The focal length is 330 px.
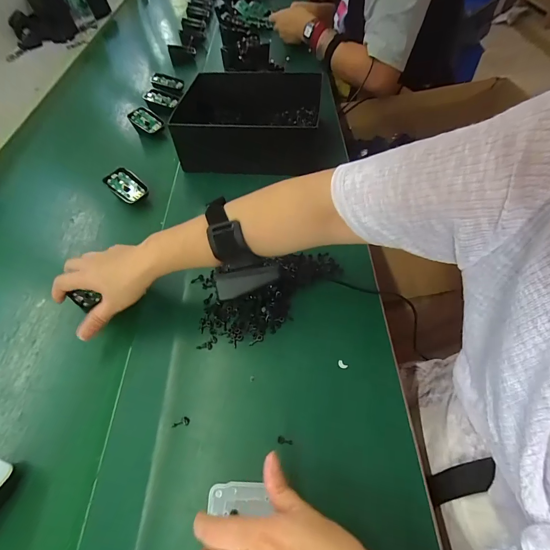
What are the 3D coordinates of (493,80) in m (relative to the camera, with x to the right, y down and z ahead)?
(0.524, -0.467, 0.785)

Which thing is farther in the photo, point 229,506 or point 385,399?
point 385,399

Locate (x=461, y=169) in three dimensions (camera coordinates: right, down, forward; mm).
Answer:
(125, -71, 220)

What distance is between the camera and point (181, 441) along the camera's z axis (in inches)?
12.54

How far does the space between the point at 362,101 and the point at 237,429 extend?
2.620 feet

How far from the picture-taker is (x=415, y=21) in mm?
609

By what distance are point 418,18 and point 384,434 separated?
0.711 metres

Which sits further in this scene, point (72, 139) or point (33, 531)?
point (72, 139)

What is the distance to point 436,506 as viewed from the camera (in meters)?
0.313

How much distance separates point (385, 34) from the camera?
62.2cm

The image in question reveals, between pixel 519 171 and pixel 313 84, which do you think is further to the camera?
pixel 313 84

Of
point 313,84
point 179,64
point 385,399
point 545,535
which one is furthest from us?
point 179,64

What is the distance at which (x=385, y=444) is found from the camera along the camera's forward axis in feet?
0.990

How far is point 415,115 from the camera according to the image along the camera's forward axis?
85.5 centimetres

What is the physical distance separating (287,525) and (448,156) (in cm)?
27.9

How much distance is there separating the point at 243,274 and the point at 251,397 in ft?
0.422

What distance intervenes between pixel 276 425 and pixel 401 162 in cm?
26.4

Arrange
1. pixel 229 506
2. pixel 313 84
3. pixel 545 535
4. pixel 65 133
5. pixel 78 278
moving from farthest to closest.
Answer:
pixel 65 133 → pixel 313 84 → pixel 78 278 → pixel 229 506 → pixel 545 535

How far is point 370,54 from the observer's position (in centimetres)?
66.0

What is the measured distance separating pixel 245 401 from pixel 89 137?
58.87 inches

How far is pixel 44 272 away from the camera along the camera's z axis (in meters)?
1.717

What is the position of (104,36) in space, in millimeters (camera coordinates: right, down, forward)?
(-542, -757, 1039)

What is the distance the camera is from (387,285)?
665 millimetres
